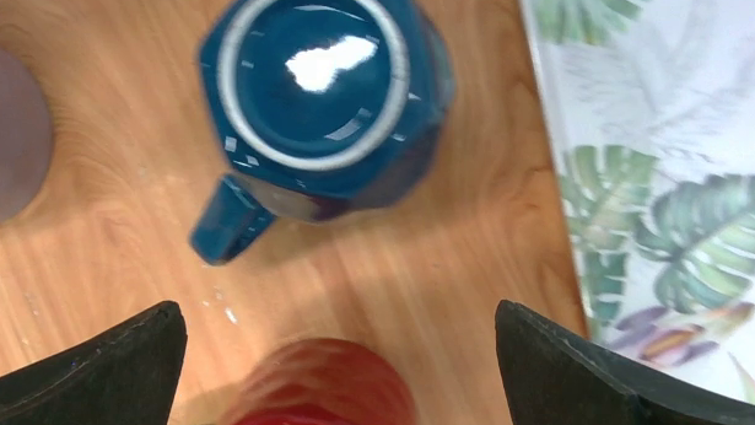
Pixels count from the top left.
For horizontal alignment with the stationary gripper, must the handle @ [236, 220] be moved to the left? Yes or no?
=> no
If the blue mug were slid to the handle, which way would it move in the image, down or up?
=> down
